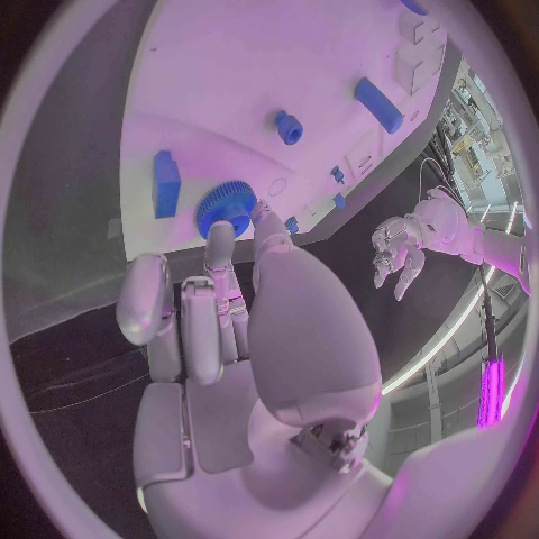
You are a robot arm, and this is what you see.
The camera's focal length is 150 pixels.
What would the blue block measure tip to tip?
[A] 3 cm
[B] 1 cm
[C] 2 cm
[D] 6 cm
A

the gear vs the blue block, which is further away
[A] the blue block
[B] the gear
B

Report the point-to-point distance between the gear and the blue block. Round it.
6 cm

